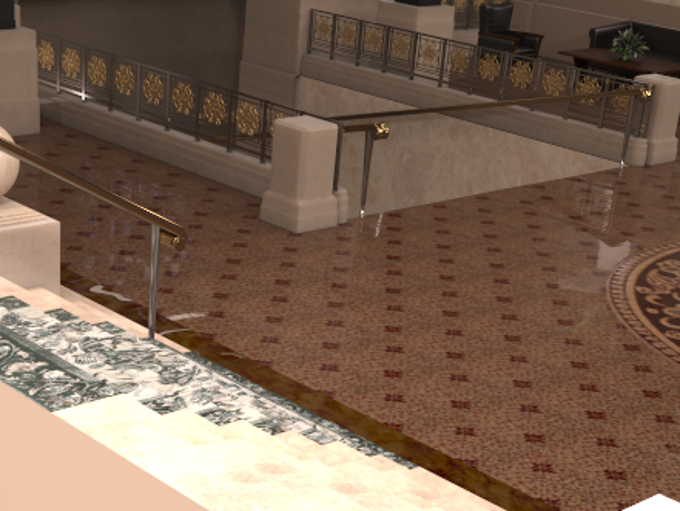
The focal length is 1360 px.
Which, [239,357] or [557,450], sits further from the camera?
[239,357]

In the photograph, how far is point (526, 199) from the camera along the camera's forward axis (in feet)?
40.8

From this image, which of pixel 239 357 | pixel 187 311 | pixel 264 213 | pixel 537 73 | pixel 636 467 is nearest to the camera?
pixel 636 467

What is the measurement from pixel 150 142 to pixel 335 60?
187 inches

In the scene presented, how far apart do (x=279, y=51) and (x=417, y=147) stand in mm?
2515

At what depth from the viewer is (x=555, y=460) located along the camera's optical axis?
23.7 ft

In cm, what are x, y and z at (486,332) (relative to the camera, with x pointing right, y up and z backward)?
(96, -51, -904)

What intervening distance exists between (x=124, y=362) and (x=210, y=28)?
20073mm

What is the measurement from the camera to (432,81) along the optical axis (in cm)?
1715

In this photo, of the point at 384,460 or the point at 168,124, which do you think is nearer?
the point at 384,460

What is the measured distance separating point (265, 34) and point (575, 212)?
6663mm

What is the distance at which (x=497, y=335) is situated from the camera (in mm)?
9004

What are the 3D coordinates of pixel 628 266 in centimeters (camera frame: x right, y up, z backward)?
(223, -10, -1079)

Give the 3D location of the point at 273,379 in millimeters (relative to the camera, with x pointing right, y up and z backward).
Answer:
(-388, -721, -7958)

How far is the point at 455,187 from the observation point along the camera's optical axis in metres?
15.8

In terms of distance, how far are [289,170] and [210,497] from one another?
658 centimetres

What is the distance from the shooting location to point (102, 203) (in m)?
11.2

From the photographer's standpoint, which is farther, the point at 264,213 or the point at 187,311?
the point at 264,213

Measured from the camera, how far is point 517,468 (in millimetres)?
7091

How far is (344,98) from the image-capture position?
663 inches

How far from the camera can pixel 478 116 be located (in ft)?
50.7

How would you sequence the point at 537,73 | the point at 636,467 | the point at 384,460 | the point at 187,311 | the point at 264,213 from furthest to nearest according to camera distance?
1. the point at 537,73
2. the point at 264,213
3. the point at 187,311
4. the point at 636,467
5. the point at 384,460

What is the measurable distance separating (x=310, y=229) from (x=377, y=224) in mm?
631
